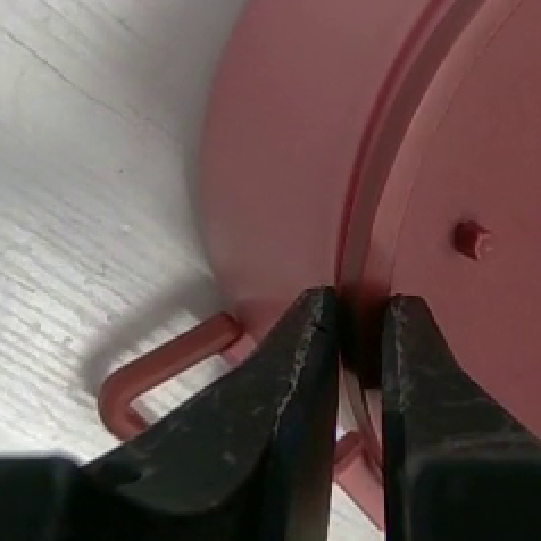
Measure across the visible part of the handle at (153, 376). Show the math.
True size: about 3.5 cm
Edges: (103, 424), (219, 315)
Size in the image = sqrt((219 - 103)^2 + (424 - 315)^2) = 159 px
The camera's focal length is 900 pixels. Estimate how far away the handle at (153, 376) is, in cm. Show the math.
Depth = focal length * true size / size in the image = 900 * 3.5 / 159 = 19.8 cm
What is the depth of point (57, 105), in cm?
18.1
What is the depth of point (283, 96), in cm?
16.7
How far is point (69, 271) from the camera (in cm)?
19.3
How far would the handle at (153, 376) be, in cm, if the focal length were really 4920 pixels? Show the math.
Depth = focal length * true size / size in the image = 4920 * 3.5 / 159 = 108.3 cm
